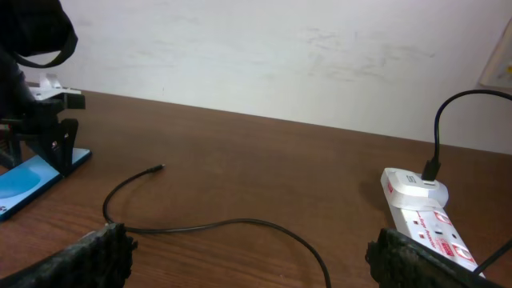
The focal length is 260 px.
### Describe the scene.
A brown wooden table stands against a pale wall, with a black cable lying across it. A white power strip is on the right, and a black robotic gripper reaches over a blue object on the left. Dark gripper fingertips show at the bottom edge.

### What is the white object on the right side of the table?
It looks like a white power strip with a black cord plugged into it.

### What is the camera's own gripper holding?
Nothing, it appears empty.

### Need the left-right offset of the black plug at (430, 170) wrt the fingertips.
right: 9.1 inches

